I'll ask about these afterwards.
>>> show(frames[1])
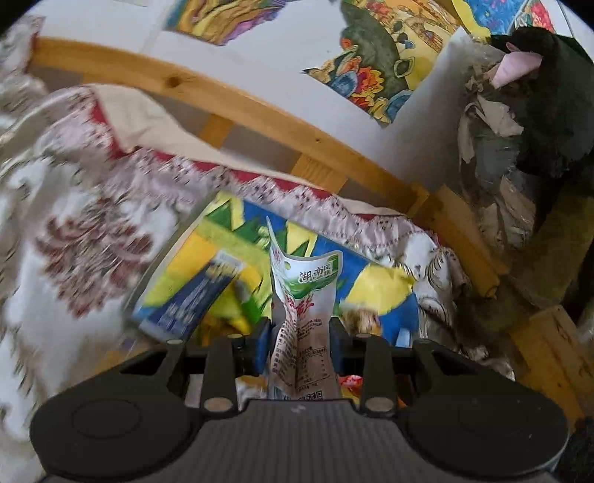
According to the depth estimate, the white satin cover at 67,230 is 24.7 cm from the camera.
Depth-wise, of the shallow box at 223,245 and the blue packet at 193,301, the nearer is the blue packet.
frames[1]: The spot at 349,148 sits 51.3 cm from the camera.
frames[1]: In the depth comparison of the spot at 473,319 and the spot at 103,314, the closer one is the spot at 103,314.
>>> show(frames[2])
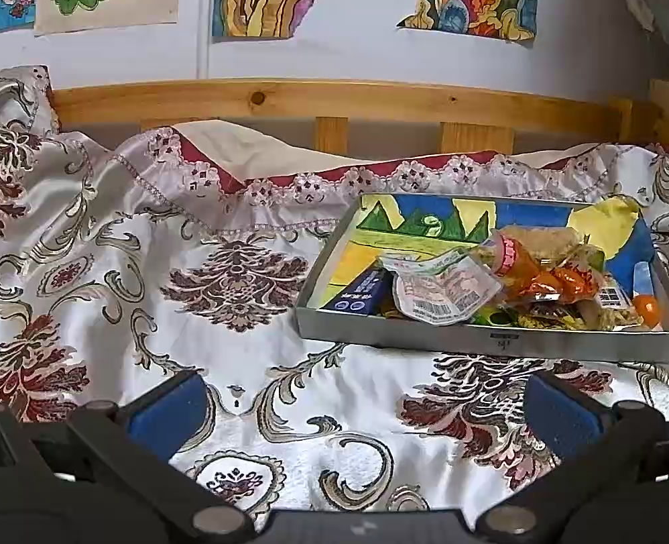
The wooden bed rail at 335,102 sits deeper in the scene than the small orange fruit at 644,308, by 29.7 cm.
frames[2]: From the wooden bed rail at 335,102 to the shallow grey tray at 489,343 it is 43.1 cm.
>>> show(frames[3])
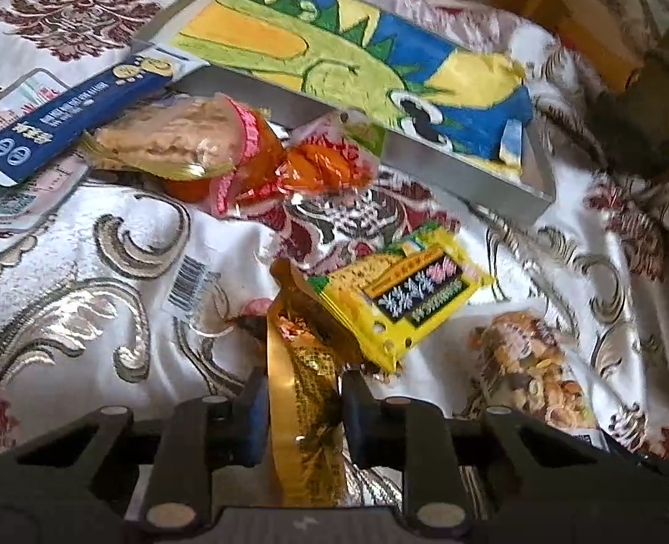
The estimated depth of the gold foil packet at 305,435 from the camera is 13.2 cm.
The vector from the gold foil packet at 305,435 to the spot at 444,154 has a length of 24.6 cm.
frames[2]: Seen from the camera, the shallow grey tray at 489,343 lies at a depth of 39.7 cm.
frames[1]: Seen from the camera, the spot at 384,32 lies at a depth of 40.6 cm.
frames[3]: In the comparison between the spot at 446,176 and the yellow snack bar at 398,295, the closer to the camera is the yellow snack bar at 398,295.
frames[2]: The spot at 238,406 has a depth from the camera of 35.6 cm.
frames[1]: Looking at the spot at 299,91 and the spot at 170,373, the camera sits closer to the spot at 170,373.
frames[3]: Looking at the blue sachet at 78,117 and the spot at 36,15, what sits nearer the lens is the blue sachet at 78,117.
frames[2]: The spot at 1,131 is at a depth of 45.5 cm.
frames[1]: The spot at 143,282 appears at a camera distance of 24.8 cm.
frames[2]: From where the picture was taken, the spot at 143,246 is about 51.9 cm away.
